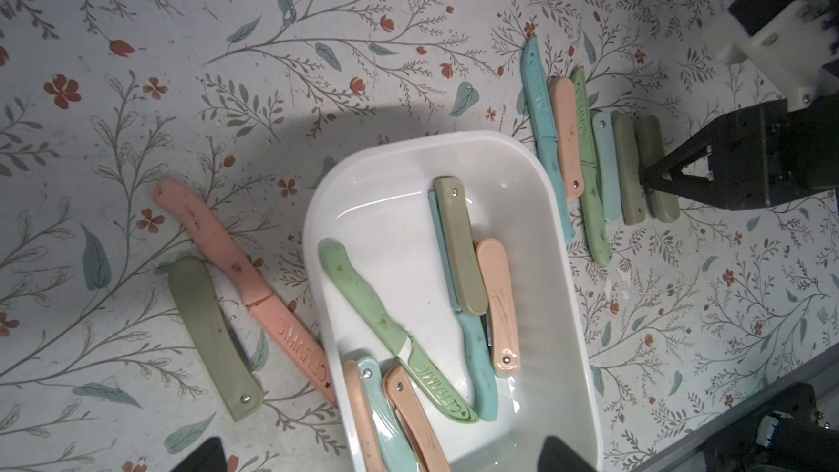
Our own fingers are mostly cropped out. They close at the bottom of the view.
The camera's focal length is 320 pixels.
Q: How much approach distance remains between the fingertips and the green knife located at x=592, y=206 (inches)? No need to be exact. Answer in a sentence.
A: Projected onto the approach axis, the distance from the fingertips to the green knife located at x=592, y=206 comes to 9 in.
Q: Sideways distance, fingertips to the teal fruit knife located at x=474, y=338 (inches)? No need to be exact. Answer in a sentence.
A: The side-to-side move that centers the gripper on the teal fruit knife located at x=474, y=338 is 3 in right.
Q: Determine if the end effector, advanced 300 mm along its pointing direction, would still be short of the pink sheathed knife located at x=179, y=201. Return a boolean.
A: False
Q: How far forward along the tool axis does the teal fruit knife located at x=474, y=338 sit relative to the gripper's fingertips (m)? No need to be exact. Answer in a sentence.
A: The remaining forward travel before the fingers are even with the teal fruit knife located at x=474, y=338 is 0.14 m.
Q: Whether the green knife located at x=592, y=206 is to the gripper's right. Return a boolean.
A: True
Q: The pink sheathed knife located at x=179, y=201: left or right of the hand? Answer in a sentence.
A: To center on the pink sheathed knife located at x=179, y=201, the arm must translate left.
